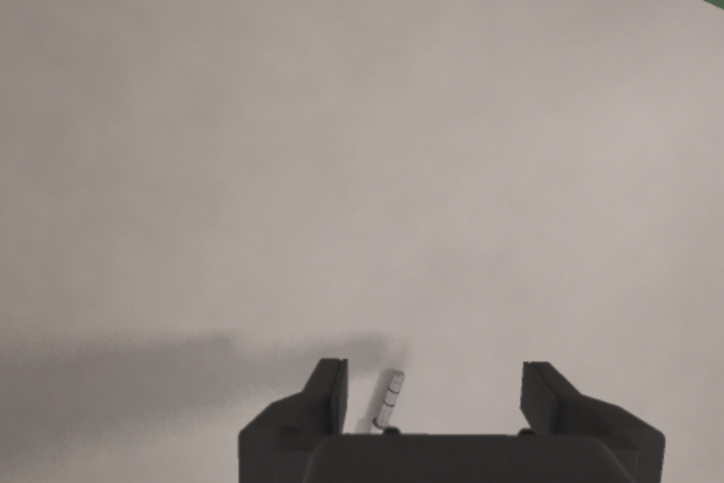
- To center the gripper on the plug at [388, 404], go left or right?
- With respect to the fingers, the plug at [388, 404] is located on the left.
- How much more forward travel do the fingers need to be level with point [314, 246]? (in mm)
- The remaining forward travel before the fingers are even with point [314, 246] is 53 mm.
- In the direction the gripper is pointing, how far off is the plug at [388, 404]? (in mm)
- Along the gripper's pointing direction, the plug at [388, 404] lies ahead of the fingertips by 48 mm.
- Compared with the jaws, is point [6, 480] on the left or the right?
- Relative to my fingers, point [6, 480] is on my left.
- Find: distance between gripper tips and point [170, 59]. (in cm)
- Measured from the fingertips, point [170, 59] is 18.2 cm away.
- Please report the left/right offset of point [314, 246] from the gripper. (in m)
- The TCP must translate sideways to align with point [314, 246], by 0.055 m to the left.
